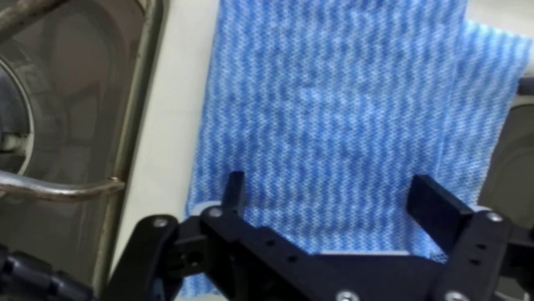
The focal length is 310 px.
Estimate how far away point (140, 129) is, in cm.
15.8
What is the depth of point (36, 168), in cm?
17.4
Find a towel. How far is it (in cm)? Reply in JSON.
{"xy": [325, 100], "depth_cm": 15.1}
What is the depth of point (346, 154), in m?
0.154
